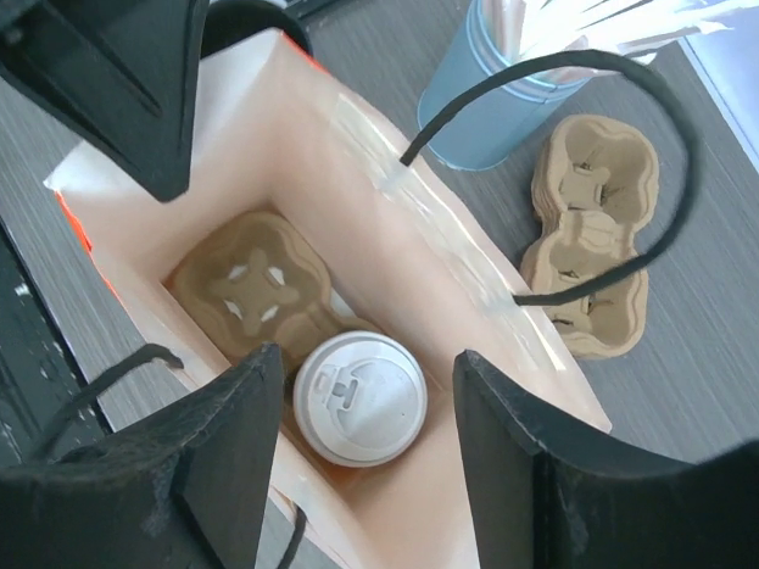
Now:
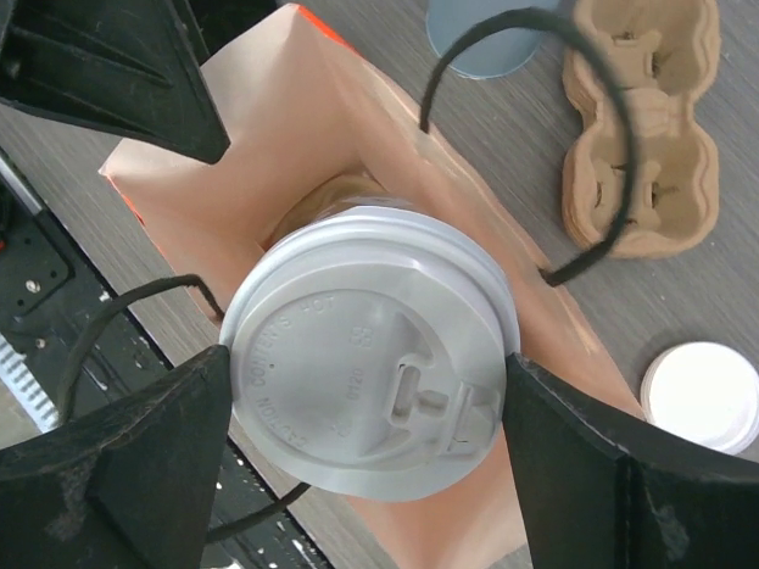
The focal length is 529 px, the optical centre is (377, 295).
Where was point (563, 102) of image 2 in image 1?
[524, 208]
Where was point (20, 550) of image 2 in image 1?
on the gripper
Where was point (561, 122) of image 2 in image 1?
[518, 224]
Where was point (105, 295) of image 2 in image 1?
[23, 288]
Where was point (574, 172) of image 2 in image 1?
[534, 268]
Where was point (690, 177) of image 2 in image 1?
[625, 294]
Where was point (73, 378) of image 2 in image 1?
out of view
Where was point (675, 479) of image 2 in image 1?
on the gripper
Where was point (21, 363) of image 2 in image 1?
out of view
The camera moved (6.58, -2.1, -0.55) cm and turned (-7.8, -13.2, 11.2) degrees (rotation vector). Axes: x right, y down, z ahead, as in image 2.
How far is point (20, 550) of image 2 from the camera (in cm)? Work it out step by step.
Same point in image 1: it moves with the camera, so can't triangulate
Depth ≈ 5.9 cm
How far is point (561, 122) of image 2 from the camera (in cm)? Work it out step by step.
Same point in image 1: (518, 224)
Lens distortion: small
With the camera's turn undone = (518, 224) rotated by (7.8, 13.2, -11.2) degrees = (640, 96)
Shift in x = 640 - 561 = 79 px
Pixels from centre = 640 - 377 = 263 px
Depth = (focal length × move right - pixels from centre × move ahead) / shift = (529 × 6.58 - 263 × (-0.55)) / 79 = (3480.82 - (-144.65)) / 79 = 3625.47 / 79 = 45.9 cm
